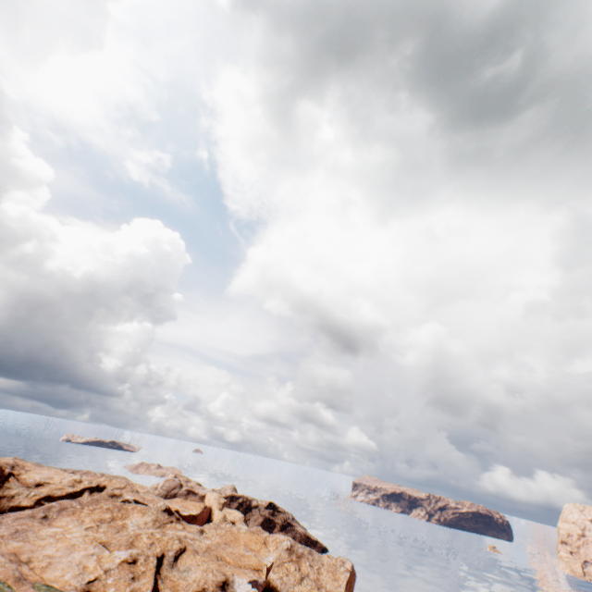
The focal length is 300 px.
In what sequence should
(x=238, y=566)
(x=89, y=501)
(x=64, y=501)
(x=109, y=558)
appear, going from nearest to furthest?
(x=109, y=558)
(x=238, y=566)
(x=64, y=501)
(x=89, y=501)

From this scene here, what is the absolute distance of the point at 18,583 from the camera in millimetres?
25141

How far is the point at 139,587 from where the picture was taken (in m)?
30.7

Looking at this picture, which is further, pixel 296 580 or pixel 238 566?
pixel 296 580

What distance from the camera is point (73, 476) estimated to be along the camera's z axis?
66062 mm

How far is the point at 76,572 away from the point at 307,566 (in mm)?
45111

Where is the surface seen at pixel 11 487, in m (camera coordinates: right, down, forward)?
(-51.86, 35.00, 53.97)

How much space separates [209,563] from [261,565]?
8.97 metres

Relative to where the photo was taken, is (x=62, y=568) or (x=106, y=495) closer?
(x=62, y=568)

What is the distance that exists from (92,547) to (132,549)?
16.2 ft

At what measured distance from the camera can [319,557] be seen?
6250cm

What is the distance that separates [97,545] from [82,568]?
5.94 metres

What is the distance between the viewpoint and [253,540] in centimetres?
4916

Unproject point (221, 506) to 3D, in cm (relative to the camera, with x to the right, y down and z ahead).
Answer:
(-1997, 5643, 7938)

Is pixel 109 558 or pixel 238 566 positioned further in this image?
pixel 238 566

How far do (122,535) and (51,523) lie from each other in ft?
31.6

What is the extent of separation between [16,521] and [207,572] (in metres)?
26.3

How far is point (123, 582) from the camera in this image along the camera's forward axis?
30656mm

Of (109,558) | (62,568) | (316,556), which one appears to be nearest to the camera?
(62,568)

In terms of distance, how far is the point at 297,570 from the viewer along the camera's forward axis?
187ft

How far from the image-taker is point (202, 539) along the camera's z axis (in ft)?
154

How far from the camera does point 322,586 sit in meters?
53.2

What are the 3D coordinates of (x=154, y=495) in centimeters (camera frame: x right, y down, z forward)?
(-3733, 5240, 7781)
